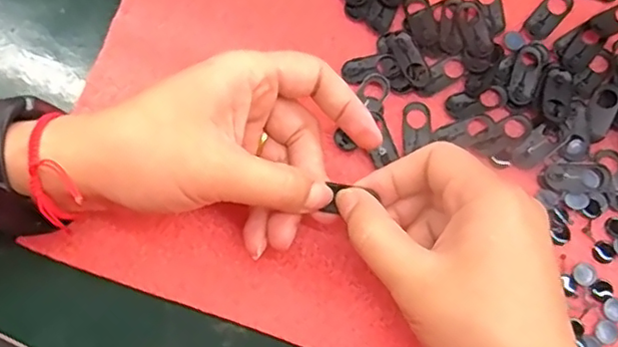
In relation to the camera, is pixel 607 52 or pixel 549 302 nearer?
pixel 549 302

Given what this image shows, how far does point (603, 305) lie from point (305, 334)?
141 mm

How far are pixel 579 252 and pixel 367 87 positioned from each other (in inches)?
5.15

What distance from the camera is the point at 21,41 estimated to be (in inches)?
12.56

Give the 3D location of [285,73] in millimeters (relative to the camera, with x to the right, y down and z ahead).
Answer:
(-10, -43, 252)

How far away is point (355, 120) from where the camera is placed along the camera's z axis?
0.863 ft

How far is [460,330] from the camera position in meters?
0.210

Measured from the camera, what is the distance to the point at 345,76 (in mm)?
300

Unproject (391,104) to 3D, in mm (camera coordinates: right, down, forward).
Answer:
(42, -35, 296)

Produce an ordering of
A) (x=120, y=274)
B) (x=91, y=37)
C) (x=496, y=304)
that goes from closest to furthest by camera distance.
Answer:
(x=496, y=304), (x=120, y=274), (x=91, y=37)

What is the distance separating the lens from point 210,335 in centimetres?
28.7

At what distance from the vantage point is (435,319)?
0.705 ft

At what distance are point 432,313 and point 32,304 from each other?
0.656 ft

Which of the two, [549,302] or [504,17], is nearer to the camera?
[549,302]

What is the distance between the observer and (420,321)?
0.716 feet

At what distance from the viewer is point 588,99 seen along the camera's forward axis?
0.959 ft

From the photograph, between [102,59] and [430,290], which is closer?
[430,290]

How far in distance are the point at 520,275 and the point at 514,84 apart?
0.120 metres

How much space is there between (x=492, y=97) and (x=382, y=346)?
0.134m

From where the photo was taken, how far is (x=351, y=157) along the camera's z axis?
0.963 ft

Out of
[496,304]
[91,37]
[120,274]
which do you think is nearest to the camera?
[496,304]

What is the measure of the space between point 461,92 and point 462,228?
0.099 metres

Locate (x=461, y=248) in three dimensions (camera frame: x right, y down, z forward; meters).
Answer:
(0.057, 0.028, 0.218)
